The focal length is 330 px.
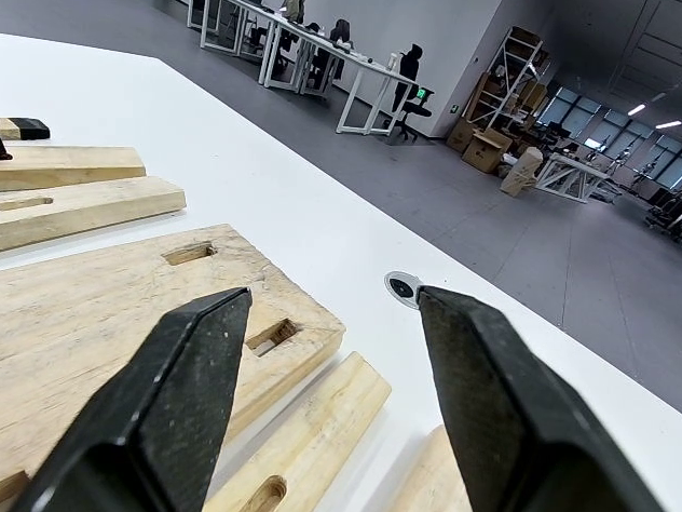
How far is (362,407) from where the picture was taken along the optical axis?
18.5cm

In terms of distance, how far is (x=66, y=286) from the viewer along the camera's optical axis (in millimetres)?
172

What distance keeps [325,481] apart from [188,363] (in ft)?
0.40

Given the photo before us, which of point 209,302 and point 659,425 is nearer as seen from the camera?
point 209,302

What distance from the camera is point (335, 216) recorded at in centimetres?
41.5

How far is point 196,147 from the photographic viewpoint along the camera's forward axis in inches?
16.65

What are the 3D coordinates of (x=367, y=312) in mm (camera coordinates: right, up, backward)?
(24, -51, -290)

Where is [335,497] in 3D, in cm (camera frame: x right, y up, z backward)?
(-0.3, -12.5, -16.3)

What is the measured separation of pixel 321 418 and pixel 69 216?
0.724ft

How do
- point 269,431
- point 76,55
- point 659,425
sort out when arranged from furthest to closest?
point 76,55 → point 659,425 → point 269,431

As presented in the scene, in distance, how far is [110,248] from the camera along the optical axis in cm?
20.5

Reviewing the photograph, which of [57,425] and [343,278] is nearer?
[57,425]

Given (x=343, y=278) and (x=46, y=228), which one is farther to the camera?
(x=343, y=278)

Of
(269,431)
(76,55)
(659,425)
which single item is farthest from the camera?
(76,55)

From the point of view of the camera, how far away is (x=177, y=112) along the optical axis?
1.599 feet

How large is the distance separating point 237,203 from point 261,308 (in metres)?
0.18

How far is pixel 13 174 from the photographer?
22.8cm

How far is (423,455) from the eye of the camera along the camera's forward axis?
0.18 meters

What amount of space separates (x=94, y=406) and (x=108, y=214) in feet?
0.82

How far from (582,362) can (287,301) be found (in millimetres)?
335

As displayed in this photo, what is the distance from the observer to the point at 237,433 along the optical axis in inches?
6.49

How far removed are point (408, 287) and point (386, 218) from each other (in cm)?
15.1

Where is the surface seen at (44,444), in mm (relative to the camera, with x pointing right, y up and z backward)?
(-110, -70, -115)
